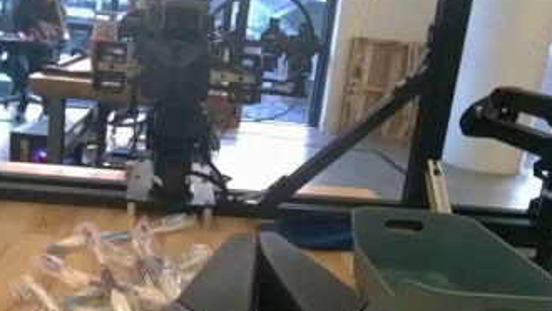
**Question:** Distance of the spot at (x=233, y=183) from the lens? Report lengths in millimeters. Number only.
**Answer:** 888

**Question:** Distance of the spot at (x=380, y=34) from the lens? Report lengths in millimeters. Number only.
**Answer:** 4920

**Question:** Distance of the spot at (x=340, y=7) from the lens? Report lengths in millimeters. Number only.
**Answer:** 4789

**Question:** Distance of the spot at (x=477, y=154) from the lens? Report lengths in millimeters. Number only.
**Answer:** 4752

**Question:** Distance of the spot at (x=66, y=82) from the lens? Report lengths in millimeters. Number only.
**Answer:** 1955

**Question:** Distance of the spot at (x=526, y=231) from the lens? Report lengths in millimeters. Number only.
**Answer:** 873

